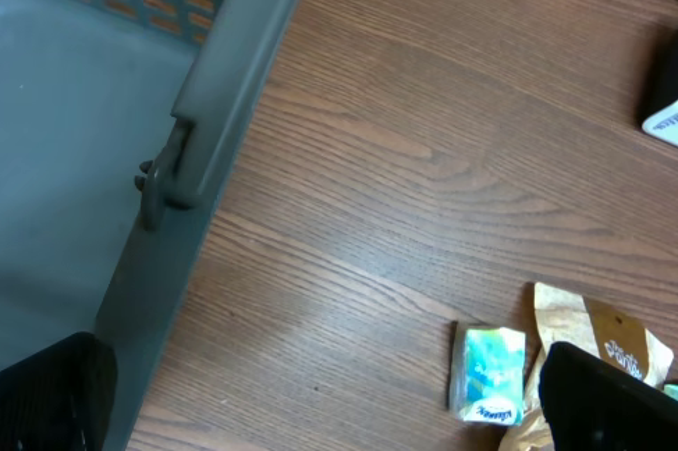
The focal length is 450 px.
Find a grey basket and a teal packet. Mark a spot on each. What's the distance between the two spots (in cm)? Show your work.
Grey basket: pixel (48, 46), depth ≈ 34.8 cm
Teal packet: pixel (490, 348), depth ≈ 35.5 cm
Offset across the image ≈ 41.9 cm
Depth offset = 35.5 - 34.8 = 0.7 cm
Distance = √(offset across the image² + depth offset²) = √(41.9² + 0.7²) = 41.9 cm
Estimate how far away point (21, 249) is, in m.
0.328
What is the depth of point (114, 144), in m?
0.346
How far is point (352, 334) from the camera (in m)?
0.375
